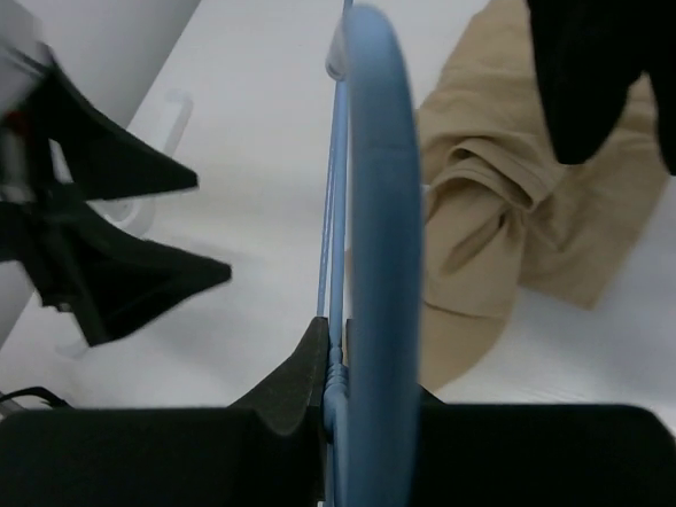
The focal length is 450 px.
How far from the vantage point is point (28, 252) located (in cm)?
21.1

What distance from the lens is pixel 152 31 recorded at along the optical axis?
31.54 inches

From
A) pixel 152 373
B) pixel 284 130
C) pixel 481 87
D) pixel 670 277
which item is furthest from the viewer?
pixel 284 130

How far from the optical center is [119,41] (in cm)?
75.7

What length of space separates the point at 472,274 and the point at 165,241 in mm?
380

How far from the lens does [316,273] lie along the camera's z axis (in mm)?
467

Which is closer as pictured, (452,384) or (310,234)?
(452,384)

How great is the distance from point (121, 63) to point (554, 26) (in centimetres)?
77.7

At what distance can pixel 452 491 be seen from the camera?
0.029 m

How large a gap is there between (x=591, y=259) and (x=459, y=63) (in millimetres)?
226

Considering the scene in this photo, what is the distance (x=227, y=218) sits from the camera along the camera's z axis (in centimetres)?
53.9

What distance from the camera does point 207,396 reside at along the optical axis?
45.8 centimetres

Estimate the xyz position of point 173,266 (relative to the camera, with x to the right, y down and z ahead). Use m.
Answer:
(-0.089, 0.007, 0.245)

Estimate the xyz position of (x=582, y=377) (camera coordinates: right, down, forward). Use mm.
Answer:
(191, 97, 346)

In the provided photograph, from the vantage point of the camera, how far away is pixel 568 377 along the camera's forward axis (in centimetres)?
34.9

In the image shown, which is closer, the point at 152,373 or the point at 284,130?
the point at 152,373

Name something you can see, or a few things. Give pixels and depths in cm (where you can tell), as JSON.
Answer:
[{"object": "hanger", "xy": [378, 187]}, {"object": "t-shirt", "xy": [498, 221], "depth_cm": 37.3}]

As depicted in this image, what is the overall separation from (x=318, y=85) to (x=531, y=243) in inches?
13.11
